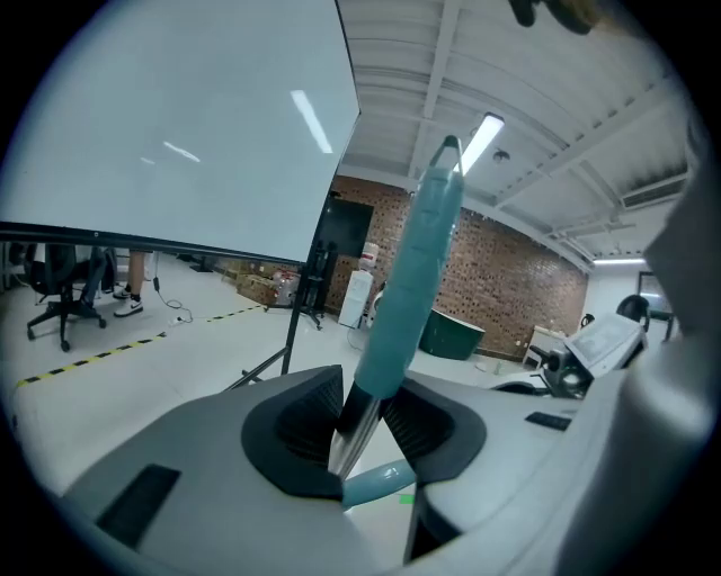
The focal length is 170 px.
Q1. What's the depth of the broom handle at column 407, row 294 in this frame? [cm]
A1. The camera is separated from the broom handle at column 407, row 294 by 7 cm.

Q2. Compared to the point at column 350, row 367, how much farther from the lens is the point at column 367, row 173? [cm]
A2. Taking the point at column 350, row 367 as the reference, the point at column 367, row 173 is farther away by 122 cm.

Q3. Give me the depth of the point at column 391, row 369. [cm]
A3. The distance from the camera to the point at column 391, row 369 is 7 cm.

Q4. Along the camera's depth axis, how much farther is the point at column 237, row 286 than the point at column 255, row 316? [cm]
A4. The point at column 237, row 286 is more remote from the camera than the point at column 255, row 316 by 52 cm.

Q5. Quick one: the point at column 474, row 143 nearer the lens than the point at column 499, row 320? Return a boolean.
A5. true

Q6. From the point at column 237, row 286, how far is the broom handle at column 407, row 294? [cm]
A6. The direct distance between the point at column 237, row 286 and the broom handle at column 407, row 294 works out to 305 cm.

